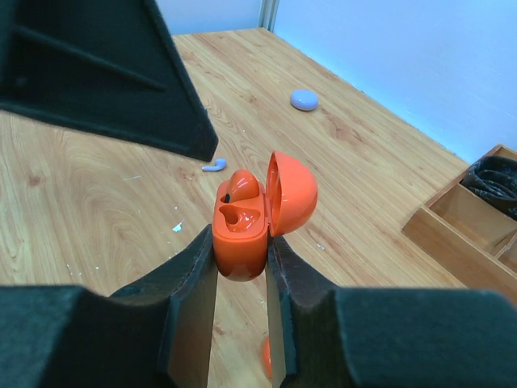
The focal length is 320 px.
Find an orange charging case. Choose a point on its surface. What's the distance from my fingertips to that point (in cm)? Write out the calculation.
Where the fingertips would meet: pixel (242, 233), depth ≈ 14.9 cm
Orange charging case: pixel (279, 209), depth ≈ 11.5 cm
Forward = object depth − fingertip depth = 11.5 − 14.9 = -3.4 cm
Right of the fingertips ≈ 1.5 cm
Down from the fingertips ≈ -1.3 cm
Distance = √(forward² + right² + down²) = √((-3.4)² + 1.5² + (-1.3)²) = 3.9 cm
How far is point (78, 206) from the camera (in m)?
0.339
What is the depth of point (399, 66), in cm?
60.2
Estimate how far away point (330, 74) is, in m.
0.684
